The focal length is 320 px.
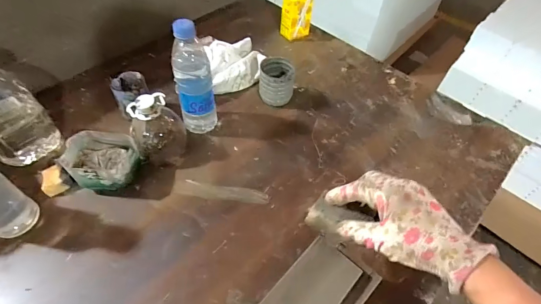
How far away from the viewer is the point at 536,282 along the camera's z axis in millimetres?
1239

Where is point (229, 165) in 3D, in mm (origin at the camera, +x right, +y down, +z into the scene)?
(-74, 25, 574)

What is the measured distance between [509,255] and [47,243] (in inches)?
59.74

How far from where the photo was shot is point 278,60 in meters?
0.633

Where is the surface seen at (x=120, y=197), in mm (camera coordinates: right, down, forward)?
(-246, 75, 523)

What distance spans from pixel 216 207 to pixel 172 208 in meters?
0.071

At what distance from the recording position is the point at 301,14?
0.754 m

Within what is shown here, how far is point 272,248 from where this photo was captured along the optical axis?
1.590 feet

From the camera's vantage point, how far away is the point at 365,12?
1.363 meters

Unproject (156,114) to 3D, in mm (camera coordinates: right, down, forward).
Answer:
(-182, -61, 510)

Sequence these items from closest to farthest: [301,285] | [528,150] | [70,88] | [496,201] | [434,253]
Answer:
[434,253] < [301,285] < [70,88] < [528,150] < [496,201]

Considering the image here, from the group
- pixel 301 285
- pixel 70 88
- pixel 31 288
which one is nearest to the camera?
pixel 301 285

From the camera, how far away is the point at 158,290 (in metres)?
0.451

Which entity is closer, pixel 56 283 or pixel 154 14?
pixel 56 283

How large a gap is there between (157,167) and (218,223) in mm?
154

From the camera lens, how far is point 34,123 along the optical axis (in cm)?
55.3

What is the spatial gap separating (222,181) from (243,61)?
0.902 feet

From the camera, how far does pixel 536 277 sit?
1239 mm

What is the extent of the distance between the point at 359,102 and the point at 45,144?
23.86 inches

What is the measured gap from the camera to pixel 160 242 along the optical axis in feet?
1.602

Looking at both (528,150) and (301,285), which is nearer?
(301,285)

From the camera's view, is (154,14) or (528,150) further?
(528,150)

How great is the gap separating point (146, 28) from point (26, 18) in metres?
0.244
